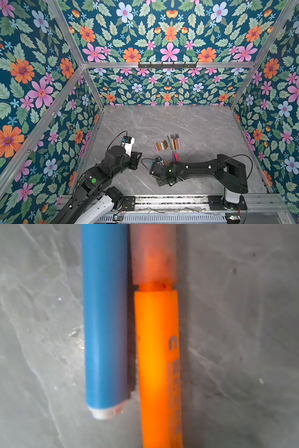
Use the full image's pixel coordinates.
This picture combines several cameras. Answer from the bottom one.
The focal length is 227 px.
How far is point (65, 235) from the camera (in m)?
0.086
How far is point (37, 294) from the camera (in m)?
0.091
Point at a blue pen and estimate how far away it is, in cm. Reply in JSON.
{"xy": [106, 280], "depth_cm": 7.3}
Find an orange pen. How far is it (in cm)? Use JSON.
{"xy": [158, 367], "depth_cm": 7.4}
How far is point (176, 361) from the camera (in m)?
0.078
